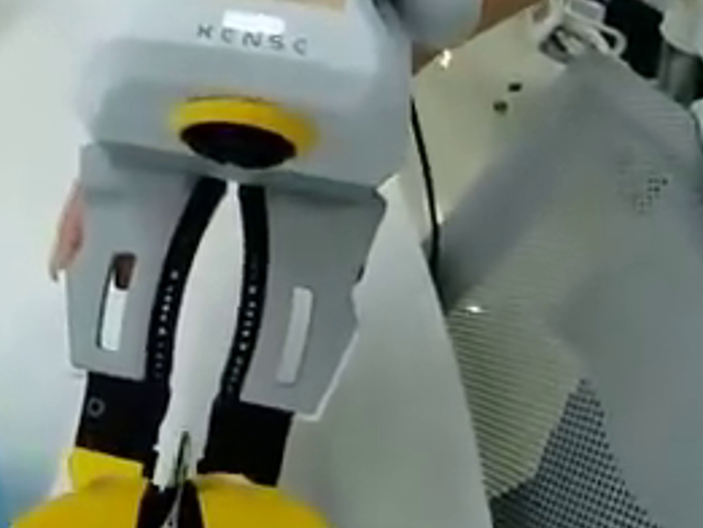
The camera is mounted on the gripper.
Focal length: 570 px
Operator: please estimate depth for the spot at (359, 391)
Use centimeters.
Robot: 27.1 cm
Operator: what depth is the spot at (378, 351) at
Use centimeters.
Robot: 29.3 cm
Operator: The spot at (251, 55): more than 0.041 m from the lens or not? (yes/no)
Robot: yes
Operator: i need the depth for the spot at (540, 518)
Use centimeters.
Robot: 26.9 cm
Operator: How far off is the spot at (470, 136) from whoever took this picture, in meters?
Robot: 2.370 m
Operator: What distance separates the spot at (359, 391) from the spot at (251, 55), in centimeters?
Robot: 20.5 cm
